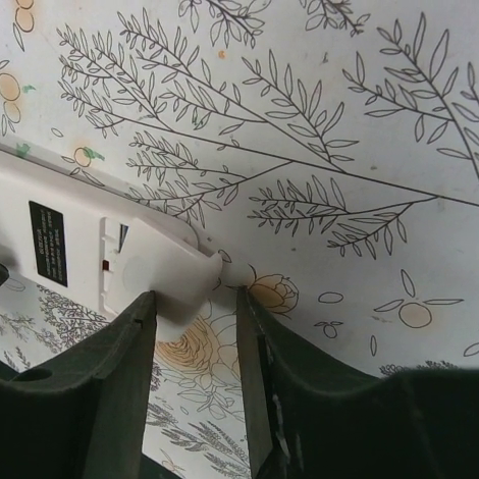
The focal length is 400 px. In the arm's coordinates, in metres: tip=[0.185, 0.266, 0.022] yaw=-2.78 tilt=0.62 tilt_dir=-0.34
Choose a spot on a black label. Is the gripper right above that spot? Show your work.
Black label: pixel (47, 219)
Going straight down, the gripper lands at: (196, 300)
Error right in the picture ≈ -0.062 m
Error up in the picture ≈ 0.023 m
Picture right, in the arm's axes = (cos(yaw), sin(yaw)) = (cos(-2.78), sin(-2.78)) = (-0.935, -0.354)
Picture up, in the arm's axes = (-sin(yaw), cos(yaw)) = (0.354, -0.935)
Move = error right × picture right + error up × picture up = -0.062 × (-0.935, -0.354) + 0.023 × (0.354, -0.935) = (0.066, 0.000) m
Target = tip + move = (0.185, 0.266) + (0.066, 0.000) = (0.251, 0.266) m
Length of the move = √(0.066² + 0.000²) = 0.066 m
Lined up (within 0.02 m)? 0.066 ≥ 0.02, so no
